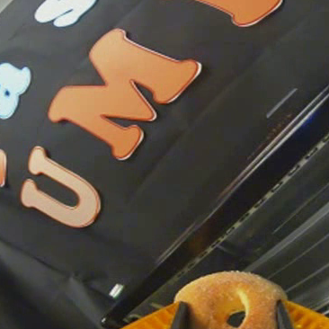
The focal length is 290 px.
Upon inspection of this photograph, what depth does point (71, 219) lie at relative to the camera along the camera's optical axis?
0.94 m

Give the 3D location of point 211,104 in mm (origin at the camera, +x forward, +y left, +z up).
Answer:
(691, -108, 167)

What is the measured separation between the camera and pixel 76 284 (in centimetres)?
100.8

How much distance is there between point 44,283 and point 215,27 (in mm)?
1152

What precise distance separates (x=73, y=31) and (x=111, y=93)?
0.859ft

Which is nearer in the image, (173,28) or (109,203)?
(173,28)

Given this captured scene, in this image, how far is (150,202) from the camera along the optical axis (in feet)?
2.72

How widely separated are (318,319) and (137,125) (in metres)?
0.71

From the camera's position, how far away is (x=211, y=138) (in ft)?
2.35

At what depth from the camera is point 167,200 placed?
808mm

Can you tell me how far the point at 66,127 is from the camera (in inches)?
32.86

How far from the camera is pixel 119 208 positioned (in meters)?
0.87

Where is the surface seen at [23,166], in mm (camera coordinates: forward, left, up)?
(938, 491, 8)

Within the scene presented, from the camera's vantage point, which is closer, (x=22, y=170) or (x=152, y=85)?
(x=152, y=85)

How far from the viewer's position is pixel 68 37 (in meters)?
0.76

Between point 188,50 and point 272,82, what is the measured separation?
22.0 cm

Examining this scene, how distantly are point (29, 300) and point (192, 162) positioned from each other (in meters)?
0.87

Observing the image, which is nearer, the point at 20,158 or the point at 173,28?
the point at 173,28

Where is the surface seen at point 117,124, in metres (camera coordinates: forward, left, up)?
(0.782, 0.129, 0.124)

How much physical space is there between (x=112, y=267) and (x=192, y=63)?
782 mm

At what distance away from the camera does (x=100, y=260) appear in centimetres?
96.5
